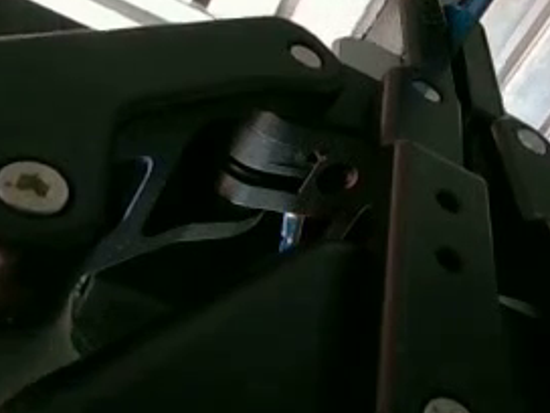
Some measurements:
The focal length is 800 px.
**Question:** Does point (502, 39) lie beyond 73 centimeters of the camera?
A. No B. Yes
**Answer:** A

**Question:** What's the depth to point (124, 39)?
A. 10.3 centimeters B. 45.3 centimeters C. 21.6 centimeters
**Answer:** A

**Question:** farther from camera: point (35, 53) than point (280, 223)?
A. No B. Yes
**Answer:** A

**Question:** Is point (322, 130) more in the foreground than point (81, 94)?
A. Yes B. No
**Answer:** B

